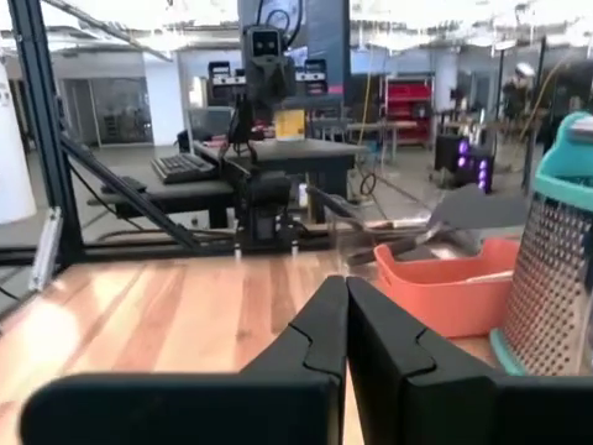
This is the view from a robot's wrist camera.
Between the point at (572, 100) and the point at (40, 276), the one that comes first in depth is the point at (40, 276).
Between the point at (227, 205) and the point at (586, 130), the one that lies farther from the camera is the point at (227, 205).
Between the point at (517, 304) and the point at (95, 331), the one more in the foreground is the point at (517, 304).
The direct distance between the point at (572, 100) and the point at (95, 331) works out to 542.2 centimetres.
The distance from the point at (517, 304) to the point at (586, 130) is 17.7 centimetres.
